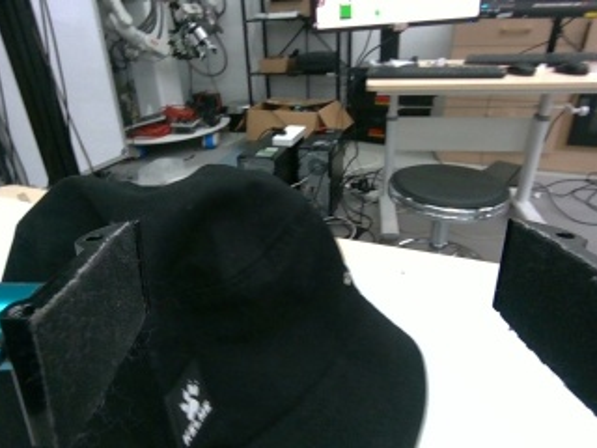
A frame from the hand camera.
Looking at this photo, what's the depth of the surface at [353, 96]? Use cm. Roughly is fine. 270 centimetres
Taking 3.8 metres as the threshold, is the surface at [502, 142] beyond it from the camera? No
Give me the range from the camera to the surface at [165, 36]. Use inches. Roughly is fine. 105 inches
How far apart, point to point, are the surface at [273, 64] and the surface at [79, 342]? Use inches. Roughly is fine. 125 inches
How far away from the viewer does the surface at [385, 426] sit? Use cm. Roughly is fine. 23 centimetres
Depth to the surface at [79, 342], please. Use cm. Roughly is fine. 7 centimetres
